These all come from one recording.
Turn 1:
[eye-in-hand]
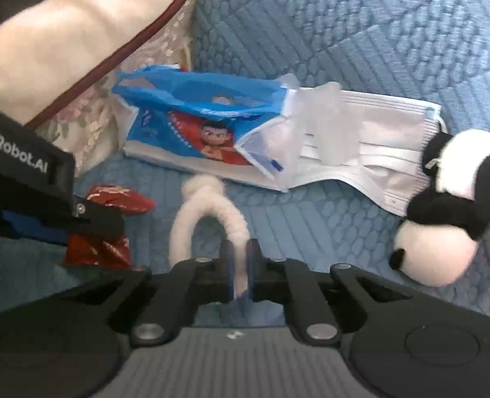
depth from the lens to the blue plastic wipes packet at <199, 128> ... 7.9in
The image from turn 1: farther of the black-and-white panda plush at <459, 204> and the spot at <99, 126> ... the spot at <99, 126>
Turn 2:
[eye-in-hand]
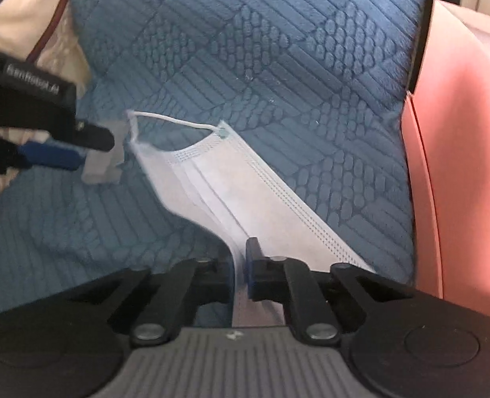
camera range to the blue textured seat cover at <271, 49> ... 10.0in
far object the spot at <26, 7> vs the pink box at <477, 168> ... the spot at <26, 7>
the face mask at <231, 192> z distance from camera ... 7.5in
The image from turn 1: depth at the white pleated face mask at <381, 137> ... 8.3in
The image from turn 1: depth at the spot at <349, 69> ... 7.8in
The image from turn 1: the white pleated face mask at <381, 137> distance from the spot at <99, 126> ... 8.9in
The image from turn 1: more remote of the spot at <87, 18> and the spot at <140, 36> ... the spot at <140, 36>
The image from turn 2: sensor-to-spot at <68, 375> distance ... 1.6in
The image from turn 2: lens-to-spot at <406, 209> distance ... 7.5in
